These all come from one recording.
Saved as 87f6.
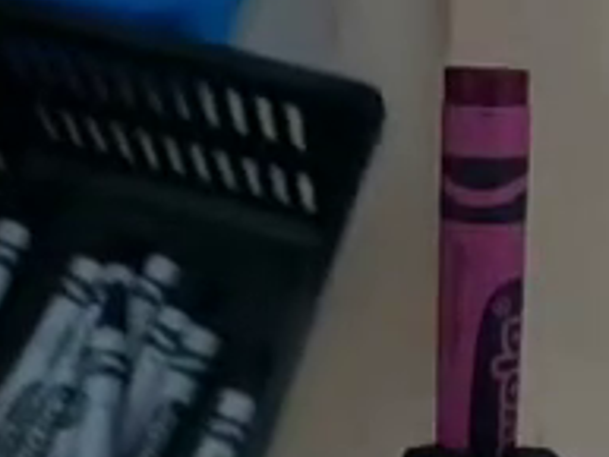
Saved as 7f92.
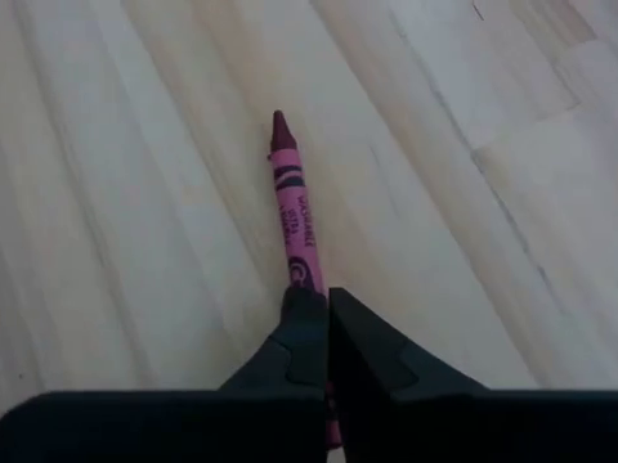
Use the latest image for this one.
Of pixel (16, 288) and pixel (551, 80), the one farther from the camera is pixel (551, 80).
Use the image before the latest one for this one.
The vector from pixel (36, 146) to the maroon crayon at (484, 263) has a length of 7.6 in.
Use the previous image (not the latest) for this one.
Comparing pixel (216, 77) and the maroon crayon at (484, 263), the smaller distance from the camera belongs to the maroon crayon at (484, 263).
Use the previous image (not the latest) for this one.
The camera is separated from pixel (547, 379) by 9.3 in.
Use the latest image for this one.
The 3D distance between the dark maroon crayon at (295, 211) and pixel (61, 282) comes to 2.2 in.
